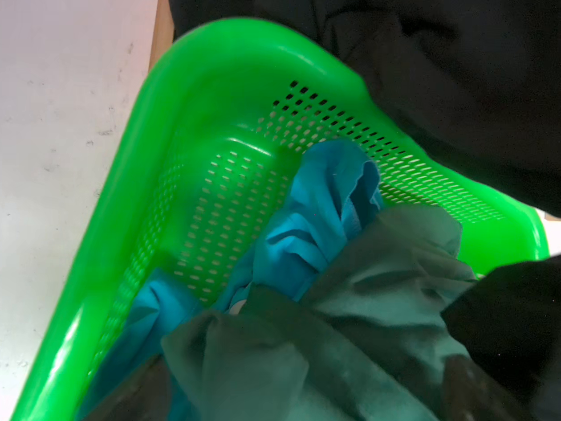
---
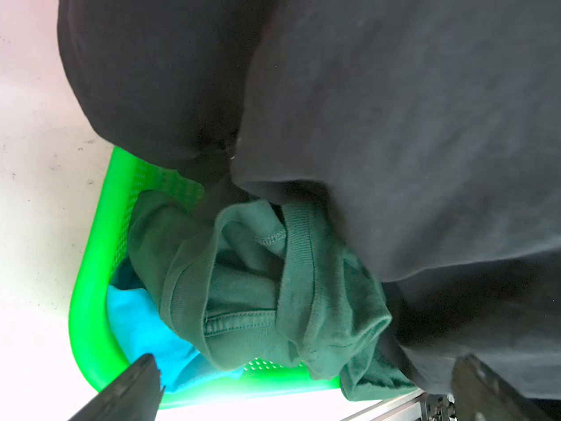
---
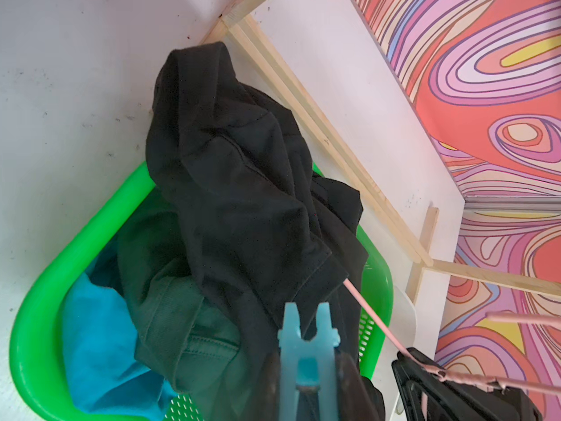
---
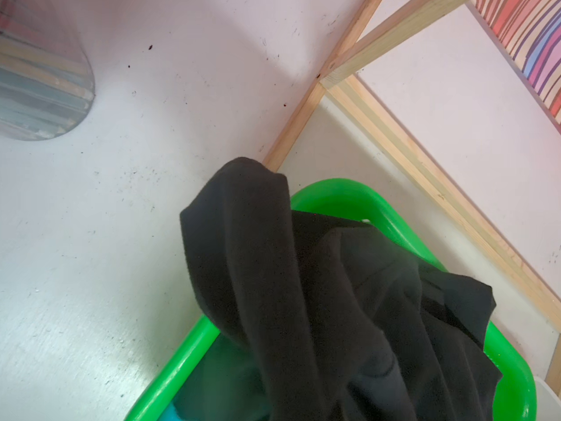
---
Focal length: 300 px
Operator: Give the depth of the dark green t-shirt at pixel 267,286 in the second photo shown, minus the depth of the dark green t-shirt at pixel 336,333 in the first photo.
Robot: 0.044 metres
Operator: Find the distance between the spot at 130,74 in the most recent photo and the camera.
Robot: 0.257 metres
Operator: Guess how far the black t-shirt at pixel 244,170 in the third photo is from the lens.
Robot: 0.200 metres
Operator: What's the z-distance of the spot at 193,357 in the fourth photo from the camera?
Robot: 0.188 metres
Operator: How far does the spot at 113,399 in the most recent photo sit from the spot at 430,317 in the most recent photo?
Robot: 0.263 metres
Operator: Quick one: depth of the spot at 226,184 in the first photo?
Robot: 0.239 metres
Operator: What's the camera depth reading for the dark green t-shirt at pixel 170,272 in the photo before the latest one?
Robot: 0.212 metres
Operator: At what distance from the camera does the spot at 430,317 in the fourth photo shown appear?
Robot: 0.215 metres
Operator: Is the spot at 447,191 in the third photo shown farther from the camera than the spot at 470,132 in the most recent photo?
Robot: yes
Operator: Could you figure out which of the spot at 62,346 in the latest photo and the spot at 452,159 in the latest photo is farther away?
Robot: the spot at 452,159 in the latest photo
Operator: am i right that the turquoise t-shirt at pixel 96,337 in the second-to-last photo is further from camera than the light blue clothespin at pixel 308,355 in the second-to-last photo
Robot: yes
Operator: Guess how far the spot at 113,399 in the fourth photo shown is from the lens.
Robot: 0.263 metres
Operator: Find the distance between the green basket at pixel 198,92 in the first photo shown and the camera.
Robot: 0.154 metres
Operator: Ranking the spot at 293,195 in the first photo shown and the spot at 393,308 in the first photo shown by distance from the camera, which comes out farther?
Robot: the spot at 293,195 in the first photo shown
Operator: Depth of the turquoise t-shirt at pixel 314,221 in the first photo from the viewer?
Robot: 0.201 metres
